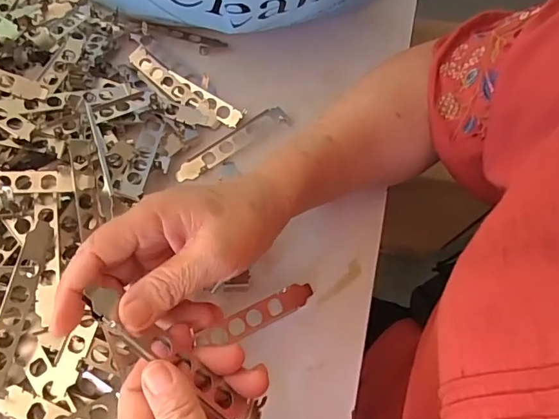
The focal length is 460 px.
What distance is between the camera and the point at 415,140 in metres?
0.398

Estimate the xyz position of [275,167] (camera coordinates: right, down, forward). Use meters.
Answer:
(-0.005, -0.029, 0.320)

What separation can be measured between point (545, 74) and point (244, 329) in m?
0.255

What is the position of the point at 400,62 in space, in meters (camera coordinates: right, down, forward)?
(0.097, -0.123, 0.409)

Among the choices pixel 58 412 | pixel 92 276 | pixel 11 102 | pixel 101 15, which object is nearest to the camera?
pixel 92 276

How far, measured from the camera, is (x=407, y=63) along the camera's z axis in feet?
1.332

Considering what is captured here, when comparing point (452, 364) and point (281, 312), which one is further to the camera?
point (281, 312)

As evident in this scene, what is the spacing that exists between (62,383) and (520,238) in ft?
0.961

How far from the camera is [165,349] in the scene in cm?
26.1

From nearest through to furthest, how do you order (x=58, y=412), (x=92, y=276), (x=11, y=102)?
(x=92, y=276)
(x=58, y=412)
(x=11, y=102)

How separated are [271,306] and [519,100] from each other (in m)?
0.218

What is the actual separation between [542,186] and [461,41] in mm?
179

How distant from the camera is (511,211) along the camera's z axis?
269mm

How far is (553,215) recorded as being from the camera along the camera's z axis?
25.1cm

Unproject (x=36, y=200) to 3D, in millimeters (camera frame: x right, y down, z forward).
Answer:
(-197, -7, 343)

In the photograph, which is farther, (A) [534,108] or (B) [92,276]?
(A) [534,108]

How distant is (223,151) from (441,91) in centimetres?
18.4

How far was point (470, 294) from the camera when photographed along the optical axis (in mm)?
258

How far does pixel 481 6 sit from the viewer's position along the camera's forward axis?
79.67 inches

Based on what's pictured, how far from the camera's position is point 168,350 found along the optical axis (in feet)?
0.859

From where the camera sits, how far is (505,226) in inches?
10.44

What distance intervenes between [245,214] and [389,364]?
235mm

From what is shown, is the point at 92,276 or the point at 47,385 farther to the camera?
the point at 47,385
